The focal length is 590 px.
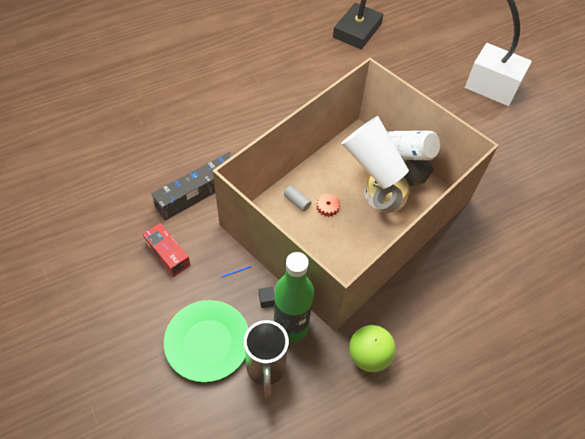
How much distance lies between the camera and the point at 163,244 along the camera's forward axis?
3.470 feet

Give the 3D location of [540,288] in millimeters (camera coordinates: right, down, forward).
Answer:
(452, 126, 1079)

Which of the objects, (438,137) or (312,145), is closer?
(438,137)

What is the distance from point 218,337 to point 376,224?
370mm

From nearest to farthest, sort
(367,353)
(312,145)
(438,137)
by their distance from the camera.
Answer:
(367,353), (438,137), (312,145)

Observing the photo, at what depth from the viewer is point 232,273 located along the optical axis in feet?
3.507

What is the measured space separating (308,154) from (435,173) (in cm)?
26.0

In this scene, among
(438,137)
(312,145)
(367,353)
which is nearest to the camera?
(367,353)

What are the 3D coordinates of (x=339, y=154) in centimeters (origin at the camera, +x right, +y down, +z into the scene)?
(9.8, -13.4, 122.7)

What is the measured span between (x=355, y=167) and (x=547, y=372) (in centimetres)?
51.9

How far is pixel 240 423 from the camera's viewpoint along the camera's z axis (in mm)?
930

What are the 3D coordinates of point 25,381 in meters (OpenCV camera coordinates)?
(-0.429, 0.261, 0.952)

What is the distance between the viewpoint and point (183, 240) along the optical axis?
110.5 centimetres

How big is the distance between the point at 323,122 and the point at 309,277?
35.7 centimetres

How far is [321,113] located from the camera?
1.136 metres

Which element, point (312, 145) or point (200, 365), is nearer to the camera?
point (200, 365)

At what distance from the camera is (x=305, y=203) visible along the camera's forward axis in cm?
112.6

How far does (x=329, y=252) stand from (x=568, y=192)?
0.515m

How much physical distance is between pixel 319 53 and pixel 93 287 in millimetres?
747

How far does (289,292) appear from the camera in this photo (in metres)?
0.870

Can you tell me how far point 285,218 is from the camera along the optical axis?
113.7cm

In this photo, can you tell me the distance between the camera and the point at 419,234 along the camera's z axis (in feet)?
3.355
